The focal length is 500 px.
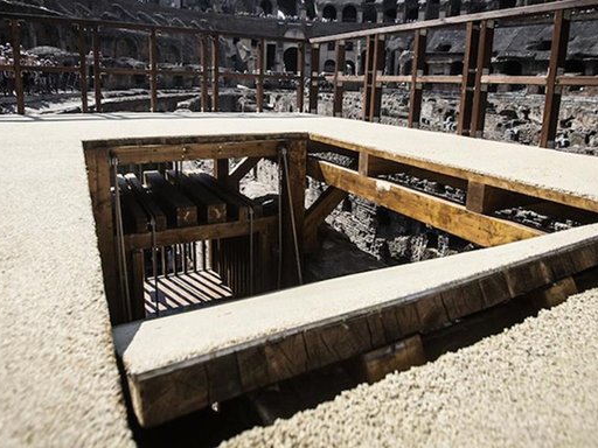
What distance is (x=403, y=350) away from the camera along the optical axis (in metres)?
1.22

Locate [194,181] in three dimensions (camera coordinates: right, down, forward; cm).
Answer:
(-124, -51, 592)

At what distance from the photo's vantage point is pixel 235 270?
596cm

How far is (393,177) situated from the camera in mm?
8707

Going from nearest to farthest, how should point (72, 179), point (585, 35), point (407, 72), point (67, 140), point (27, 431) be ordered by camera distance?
point (27, 431)
point (72, 179)
point (67, 140)
point (585, 35)
point (407, 72)

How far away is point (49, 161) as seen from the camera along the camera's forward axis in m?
2.96

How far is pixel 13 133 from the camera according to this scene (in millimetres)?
4393

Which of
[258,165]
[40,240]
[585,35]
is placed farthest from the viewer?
[585,35]

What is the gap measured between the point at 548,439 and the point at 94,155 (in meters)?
3.86

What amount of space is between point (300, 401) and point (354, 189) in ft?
11.6

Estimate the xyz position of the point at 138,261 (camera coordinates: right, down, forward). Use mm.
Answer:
(-1500, 355, 4647)

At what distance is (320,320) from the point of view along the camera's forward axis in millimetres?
1178

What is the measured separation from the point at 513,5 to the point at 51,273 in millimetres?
36605

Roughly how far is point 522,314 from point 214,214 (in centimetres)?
375

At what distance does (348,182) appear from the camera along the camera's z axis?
4583mm

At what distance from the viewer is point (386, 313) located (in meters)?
1.27

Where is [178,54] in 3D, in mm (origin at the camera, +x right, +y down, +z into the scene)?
(-7681, -10797, 31603)

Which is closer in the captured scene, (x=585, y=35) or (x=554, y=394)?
(x=554, y=394)

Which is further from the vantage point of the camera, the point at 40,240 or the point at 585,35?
the point at 585,35

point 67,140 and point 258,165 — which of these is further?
point 258,165

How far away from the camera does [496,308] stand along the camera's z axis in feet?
5.08

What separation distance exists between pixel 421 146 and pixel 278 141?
1.48 metres

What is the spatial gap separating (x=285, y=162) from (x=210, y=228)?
1.01 m
